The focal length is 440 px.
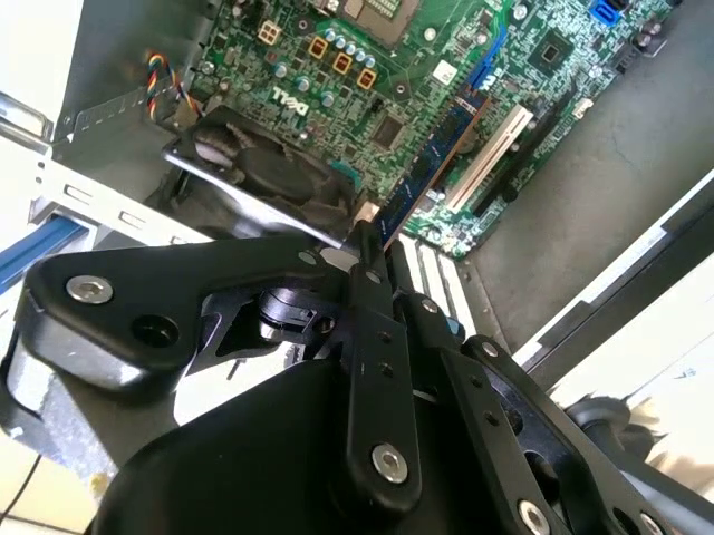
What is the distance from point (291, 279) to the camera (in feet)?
0.336

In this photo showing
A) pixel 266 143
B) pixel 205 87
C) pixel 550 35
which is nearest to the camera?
pixel 266 143

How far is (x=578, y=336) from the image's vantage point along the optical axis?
0.214 metres

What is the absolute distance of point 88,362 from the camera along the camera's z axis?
0.215 feet

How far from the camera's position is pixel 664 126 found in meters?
0.242

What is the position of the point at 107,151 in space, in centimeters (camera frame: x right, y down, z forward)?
(-11.9, -5.6, 21.1)

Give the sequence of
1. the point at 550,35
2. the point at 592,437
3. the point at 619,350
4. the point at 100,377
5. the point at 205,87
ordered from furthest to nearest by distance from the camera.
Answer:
the point at 592,437, the point at 619,350, the point at 205,87, the point at 550,35, the point at 100,377

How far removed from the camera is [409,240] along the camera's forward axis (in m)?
0.356

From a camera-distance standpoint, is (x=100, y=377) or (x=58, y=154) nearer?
(x=100, y=377)

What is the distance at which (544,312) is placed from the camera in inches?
10.32

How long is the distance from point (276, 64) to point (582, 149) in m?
0.214

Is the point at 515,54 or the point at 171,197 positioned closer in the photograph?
the point at 171,197

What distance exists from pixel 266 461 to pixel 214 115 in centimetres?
21.9

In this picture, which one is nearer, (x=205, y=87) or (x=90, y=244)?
(x=205, y=87)

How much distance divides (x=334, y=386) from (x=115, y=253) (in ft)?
0.155

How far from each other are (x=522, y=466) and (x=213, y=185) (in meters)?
0.165

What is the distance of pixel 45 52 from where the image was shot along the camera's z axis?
0.162 meters

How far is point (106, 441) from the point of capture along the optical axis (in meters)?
0.061

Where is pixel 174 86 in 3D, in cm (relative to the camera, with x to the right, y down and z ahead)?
(-10.9, -10.9, 26.4)

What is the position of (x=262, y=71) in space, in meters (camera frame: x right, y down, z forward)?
(-0.063, -0.132, 0.297)

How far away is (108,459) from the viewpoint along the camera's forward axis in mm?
60

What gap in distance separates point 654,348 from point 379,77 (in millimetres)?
391

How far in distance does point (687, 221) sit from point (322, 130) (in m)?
0.224
